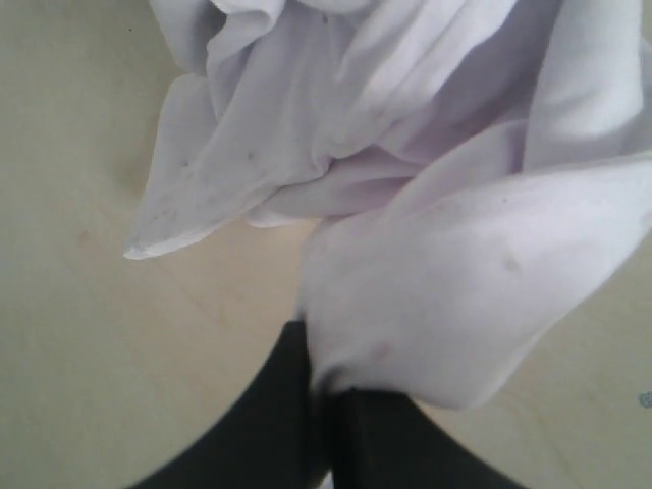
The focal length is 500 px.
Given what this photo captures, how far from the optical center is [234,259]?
0.255m

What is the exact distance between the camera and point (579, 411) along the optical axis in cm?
16.5

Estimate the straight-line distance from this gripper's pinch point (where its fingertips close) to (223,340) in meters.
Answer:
0.145

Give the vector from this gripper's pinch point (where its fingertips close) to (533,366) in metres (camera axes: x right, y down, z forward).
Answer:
(0.072, 0.017, 0.054)

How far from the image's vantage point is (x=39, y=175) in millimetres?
362

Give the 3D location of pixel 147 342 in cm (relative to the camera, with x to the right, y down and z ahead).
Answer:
(-10.0, 6.6, 28.5)

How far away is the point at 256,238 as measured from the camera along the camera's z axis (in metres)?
0.249

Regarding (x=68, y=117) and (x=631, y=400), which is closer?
(x=631, y=400)

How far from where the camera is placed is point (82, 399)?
0.312 metres

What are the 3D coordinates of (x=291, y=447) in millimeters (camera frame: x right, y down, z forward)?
(-4, 30, 68)

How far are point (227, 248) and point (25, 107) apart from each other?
9.31 inches

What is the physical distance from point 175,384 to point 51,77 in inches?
9.68

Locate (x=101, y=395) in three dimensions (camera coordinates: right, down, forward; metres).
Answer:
(-0.133, 0.102, 0.302)

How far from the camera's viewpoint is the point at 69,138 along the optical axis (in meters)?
0.346

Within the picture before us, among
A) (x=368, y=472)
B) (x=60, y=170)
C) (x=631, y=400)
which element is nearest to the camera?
(x=368, y=472)

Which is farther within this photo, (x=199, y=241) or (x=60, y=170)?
(x=60, y=170)

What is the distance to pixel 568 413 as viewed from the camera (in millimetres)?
166

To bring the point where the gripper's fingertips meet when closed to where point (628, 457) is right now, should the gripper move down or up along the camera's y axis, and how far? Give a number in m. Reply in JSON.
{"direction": "down", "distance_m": 0.040}

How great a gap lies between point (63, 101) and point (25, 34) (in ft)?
0.295

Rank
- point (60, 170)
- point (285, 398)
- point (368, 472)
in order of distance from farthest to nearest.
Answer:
point (60, 170) → point (285, 398) → point (368, 472)

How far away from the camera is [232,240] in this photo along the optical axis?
0.257 meters

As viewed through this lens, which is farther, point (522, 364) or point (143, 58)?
point (143, 58)

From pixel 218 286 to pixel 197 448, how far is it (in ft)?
0.639

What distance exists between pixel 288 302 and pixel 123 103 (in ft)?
0.583

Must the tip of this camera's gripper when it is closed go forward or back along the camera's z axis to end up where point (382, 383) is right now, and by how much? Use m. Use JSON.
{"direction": "back", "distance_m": 0.032}

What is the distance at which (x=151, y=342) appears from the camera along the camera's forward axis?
0.929ft

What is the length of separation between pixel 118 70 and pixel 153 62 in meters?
0.033
